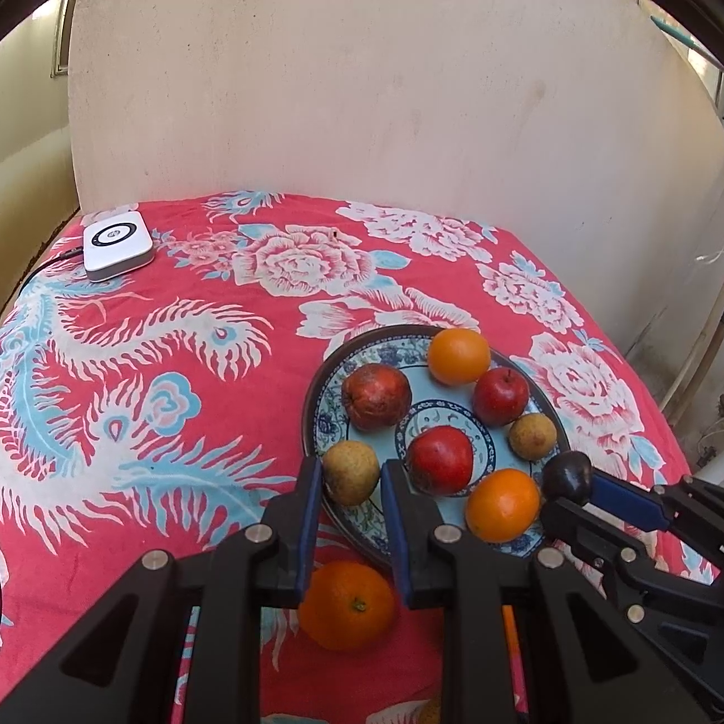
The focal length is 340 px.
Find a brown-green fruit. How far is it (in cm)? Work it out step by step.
Position in the image: (351, 468)
Opposite edges: (348, 440), (355, 504)
Span in the image = √((355 − 348)² + (504 − 440)²) = 64 px
True span ≈ 2.4 cm
Distance = focal length × true span / span in the image = 340 × 2.4 / 64 = 12.8 cm
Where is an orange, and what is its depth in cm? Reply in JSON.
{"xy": [348, 609], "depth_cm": 9.1}
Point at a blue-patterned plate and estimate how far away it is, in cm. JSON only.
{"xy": [404, 345], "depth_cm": 19.9}
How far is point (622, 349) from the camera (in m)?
0.803
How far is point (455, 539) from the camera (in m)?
0.075
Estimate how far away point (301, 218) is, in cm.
30.4
